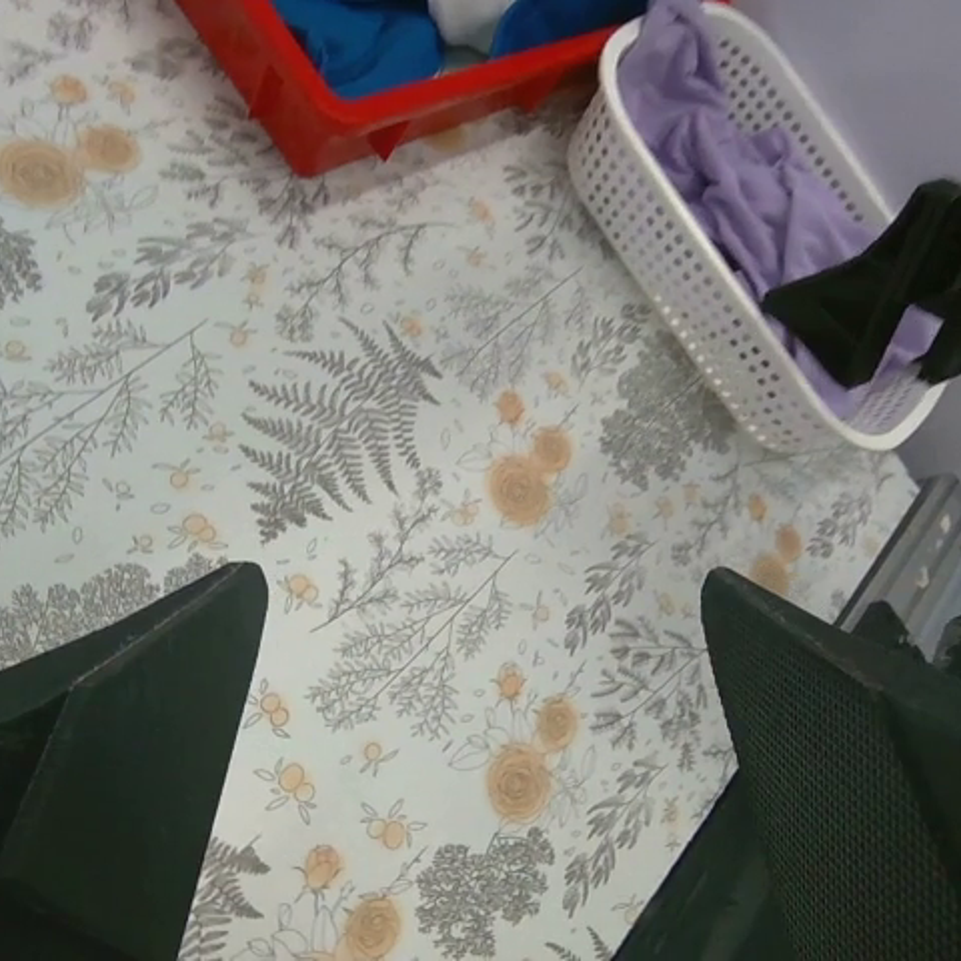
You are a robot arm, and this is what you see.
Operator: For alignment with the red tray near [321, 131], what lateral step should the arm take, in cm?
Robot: 9.1 centimetres to the left
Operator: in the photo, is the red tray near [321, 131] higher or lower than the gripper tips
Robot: Higher
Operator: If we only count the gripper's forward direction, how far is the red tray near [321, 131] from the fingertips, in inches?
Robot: About 13.5 inches
